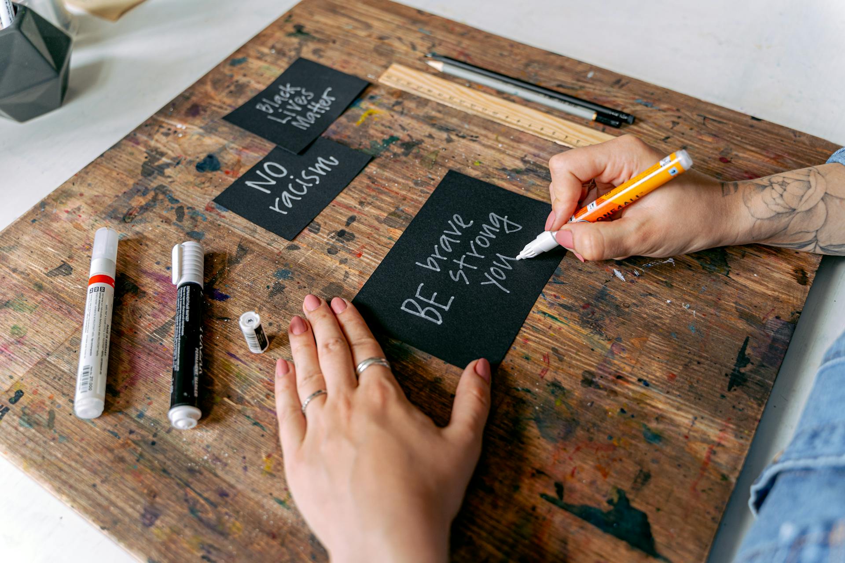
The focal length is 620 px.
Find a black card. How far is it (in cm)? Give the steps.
Position in the image: (461, 273)
Edge pixels: (401, 339), (529, 198)
Span in pixels = sqrt((529 - 401)^2 + (339 - 198)^2) = 190 px
True span ≈ 13.1 cm
Distance from the camera = focal length * true span / span in pixels = 620 * 13.1 / 190 = 42.7 cm
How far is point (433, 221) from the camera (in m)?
0.452
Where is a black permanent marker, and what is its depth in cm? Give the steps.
Position in the image: (188, 335)
Edge pixels: (184, 428), (191, 240)
Span in pixels = sqrt((191 - 184)^2 + (428 - 240)^2) = 188 px
True span ≈ 11.8 cm
Distance from the camera = focal length * true span / span in pixels = 620 * 11.8 / 188 = 38.9 cm
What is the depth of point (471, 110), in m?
0.520
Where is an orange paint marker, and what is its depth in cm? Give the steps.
Position in the image: (616, 199)
Edge pixels: (516, 258), (688, 155)
Span in pixels = sqrt((688 - 516)^2 + (258 - 155)^2) = 200 px
True span ≈ 12.6 cm
Distance from the camera = focal length * true span / span in pixels = 620 * 12.6 / 200 = 39.1 cm
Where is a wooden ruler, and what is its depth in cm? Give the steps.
Position in the image: (490, 107)
Edge pixels: (383, 73), (612, 137)
Span in pixels = sqrt((612 - 383)^2 + (137 - 73)^2) = 238 px
True span ≈ 19.9 cm
Distance from the camera = focal length * true span / span in pixels = 620 * 19.9 / 238 = 51.8 cm
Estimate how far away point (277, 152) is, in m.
0.499
